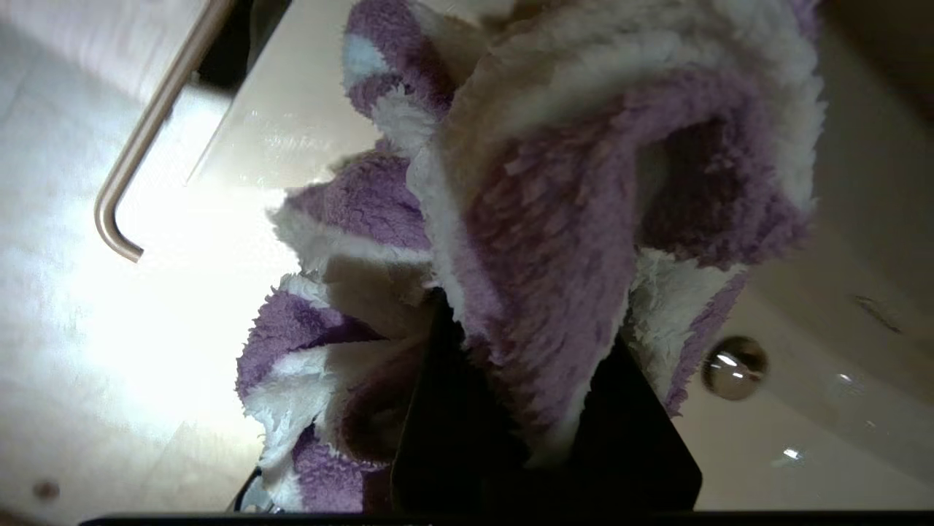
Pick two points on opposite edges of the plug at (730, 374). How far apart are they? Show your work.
Physical size ≈ 6.9 cm
Endpoints: (717, 396), (753, 339)
Apparent size = √((753 - 717)² + (396 - 339)²) = 67 px
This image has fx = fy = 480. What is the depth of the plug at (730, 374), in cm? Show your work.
Depth = focal length · physical size / apparent size = 480 · 6.9 / 67 = 49.4 cm
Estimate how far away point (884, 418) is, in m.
0.522
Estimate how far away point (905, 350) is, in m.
0.507
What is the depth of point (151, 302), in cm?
32.6
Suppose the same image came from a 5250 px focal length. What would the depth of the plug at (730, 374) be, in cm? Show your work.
Depth = focal length · physical size / apparent size = 5250 · 6.9 / 67 = 540.7 cm
